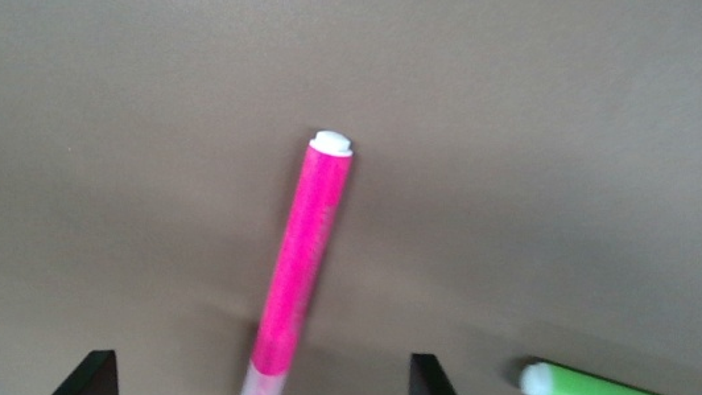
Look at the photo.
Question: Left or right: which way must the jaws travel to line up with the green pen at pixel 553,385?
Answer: Right!

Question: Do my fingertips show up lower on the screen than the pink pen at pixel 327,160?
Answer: Yes.

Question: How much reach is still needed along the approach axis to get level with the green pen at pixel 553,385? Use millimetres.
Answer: Close to 24 millimetres.

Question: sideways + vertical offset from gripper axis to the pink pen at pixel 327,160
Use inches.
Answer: Shift 0.8 inches to the right and 2.6 inches up.

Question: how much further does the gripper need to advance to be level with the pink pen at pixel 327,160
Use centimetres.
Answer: Roughly 2.1 centimetres ahead of the tips.

